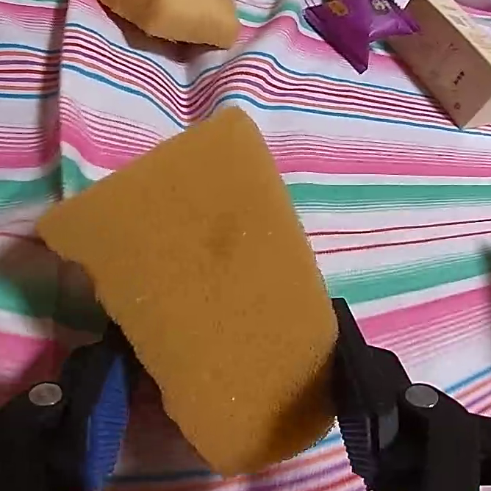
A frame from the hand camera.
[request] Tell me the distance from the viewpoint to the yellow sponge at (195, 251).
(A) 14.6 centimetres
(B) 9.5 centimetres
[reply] B
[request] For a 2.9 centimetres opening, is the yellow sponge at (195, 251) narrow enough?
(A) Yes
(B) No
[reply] B
